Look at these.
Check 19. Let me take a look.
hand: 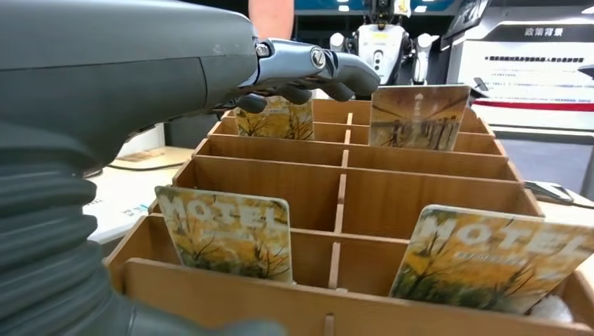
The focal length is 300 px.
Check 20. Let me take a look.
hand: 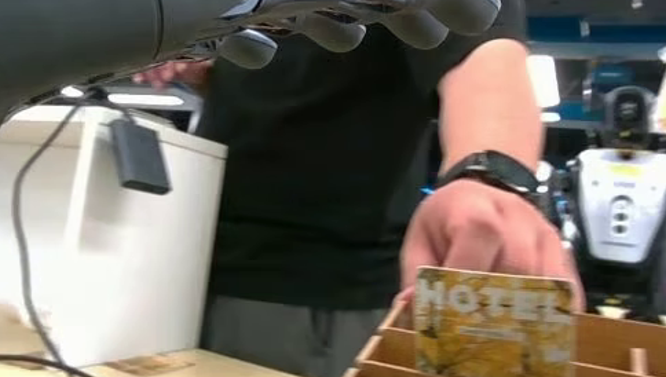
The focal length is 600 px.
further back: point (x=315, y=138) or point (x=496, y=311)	point (x=315, y=138)
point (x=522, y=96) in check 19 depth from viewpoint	239 cm
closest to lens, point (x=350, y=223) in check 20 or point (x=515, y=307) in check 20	point (x=515, y=307) in check 20
